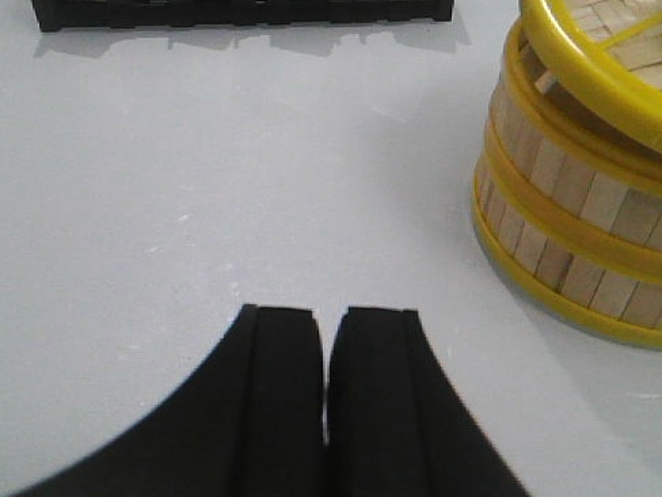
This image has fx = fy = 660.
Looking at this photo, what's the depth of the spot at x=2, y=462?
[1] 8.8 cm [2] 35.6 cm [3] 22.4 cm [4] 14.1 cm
2
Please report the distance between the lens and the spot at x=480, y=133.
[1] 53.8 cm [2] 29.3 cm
1
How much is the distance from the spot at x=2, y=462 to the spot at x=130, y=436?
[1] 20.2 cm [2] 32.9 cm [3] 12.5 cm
2
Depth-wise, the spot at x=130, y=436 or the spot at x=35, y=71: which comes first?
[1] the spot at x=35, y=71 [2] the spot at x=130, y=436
2
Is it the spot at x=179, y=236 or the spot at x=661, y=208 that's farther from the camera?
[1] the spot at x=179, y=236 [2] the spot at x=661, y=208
1
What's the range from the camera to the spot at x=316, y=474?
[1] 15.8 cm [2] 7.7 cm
2
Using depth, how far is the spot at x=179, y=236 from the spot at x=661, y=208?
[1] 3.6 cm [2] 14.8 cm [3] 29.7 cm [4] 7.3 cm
3
